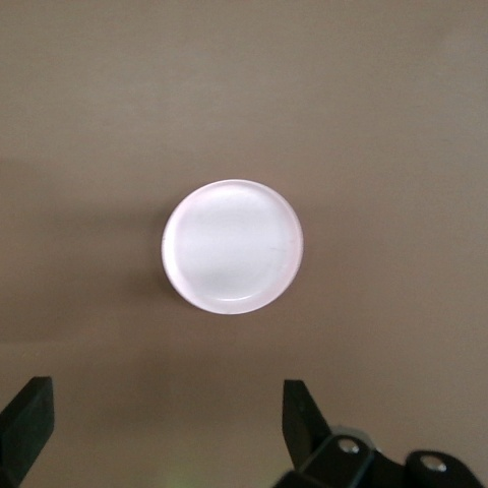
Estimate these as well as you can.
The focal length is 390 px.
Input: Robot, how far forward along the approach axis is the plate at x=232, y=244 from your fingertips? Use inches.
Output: 14.9
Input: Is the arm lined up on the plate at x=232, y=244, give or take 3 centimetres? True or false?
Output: false
